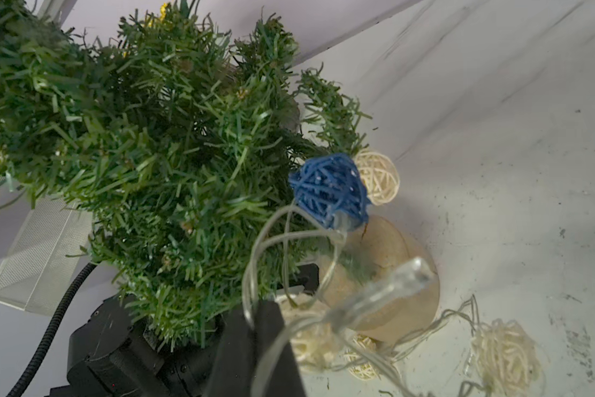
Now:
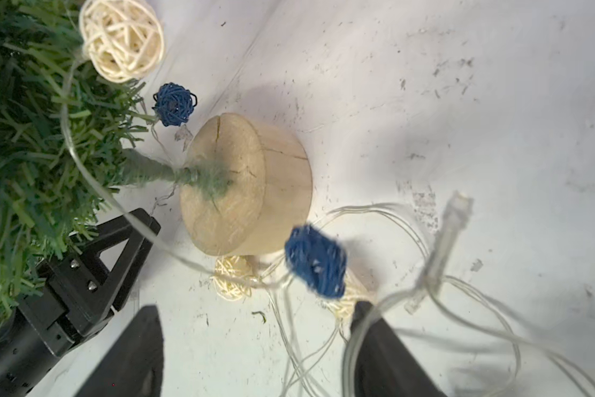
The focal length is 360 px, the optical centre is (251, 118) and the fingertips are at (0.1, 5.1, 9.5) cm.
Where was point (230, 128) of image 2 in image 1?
[378, 229]
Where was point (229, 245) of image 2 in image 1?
[368, 324]
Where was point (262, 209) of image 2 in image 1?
[401, 304]
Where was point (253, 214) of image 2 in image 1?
[392, 306]
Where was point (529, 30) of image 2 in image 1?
out of view
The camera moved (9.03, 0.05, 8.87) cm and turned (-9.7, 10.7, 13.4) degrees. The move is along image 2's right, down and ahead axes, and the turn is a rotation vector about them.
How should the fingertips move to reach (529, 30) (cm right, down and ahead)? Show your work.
In image 1: out of view, so can't triangulate
Depth by eye ≈ 18.6 cm
Right of the camera ≈ 14.4 cm
Down from the camera ≈ -4.2 cm
Offset = (right, down, depth) - fingertips = (14.4, -4.2, 18.6) - (0.1, 5.1, 9.5) = (14.3, -9.3, 9.1) cm
Would the fingertips close on that exact spot? no
